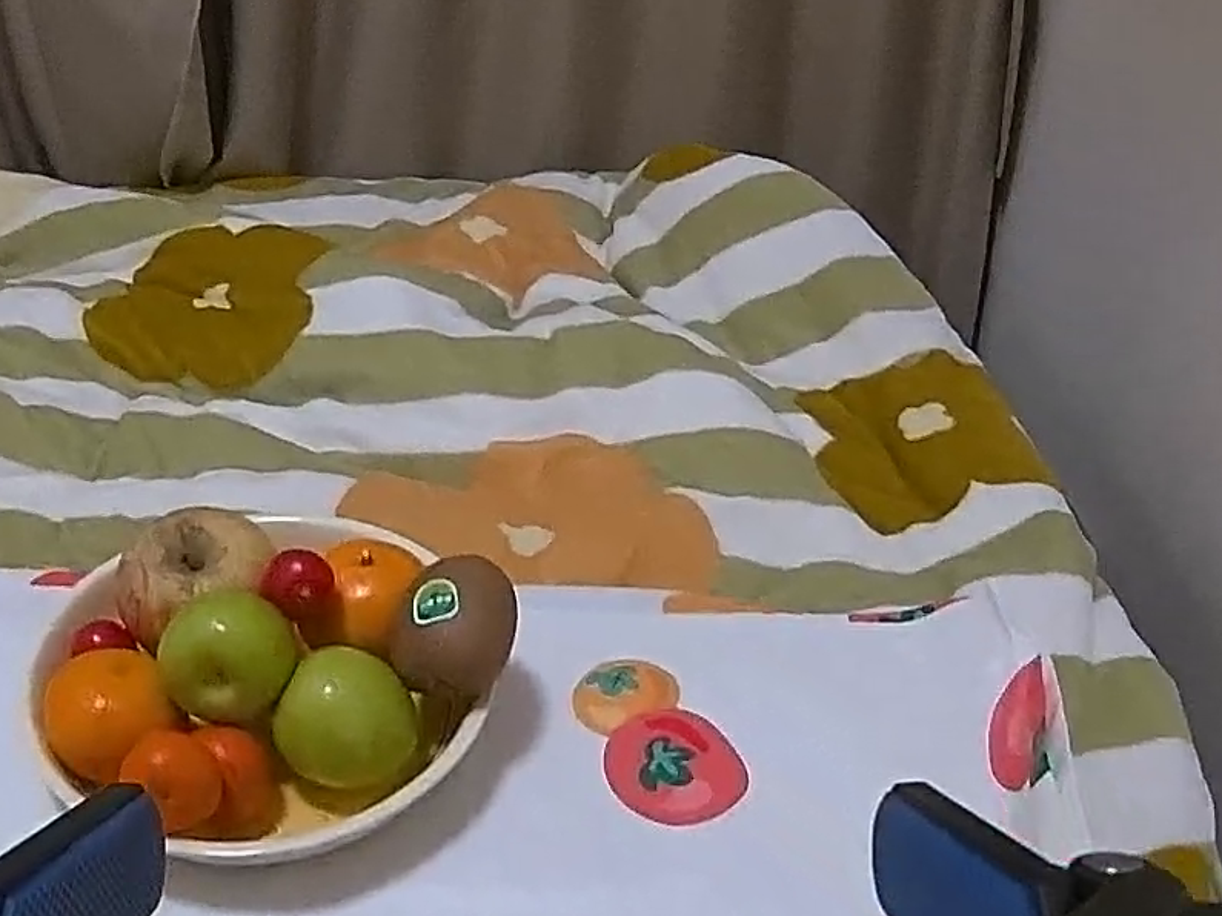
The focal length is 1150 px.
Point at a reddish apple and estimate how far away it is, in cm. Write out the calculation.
Position in the image: (183, 569)
Edge pixels: (116, 601), (257, 527)
Apparent span = √((257 - 116)² + (601 - 527)²) = 159 px
Real span ≈ 6.8 cm
Depth = focal length × real span / apparent span = 1150 × 6.8 / 159 = 49.2 cm
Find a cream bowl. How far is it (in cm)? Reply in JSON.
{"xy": [400, 810], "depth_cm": 40.3}
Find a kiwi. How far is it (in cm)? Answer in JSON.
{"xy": [455, 623], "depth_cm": 43.2}
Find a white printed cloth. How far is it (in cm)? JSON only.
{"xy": [567, 915], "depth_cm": 40.4}
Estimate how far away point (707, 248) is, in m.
1.188
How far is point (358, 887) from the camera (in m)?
0.412
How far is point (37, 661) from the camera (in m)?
0.454
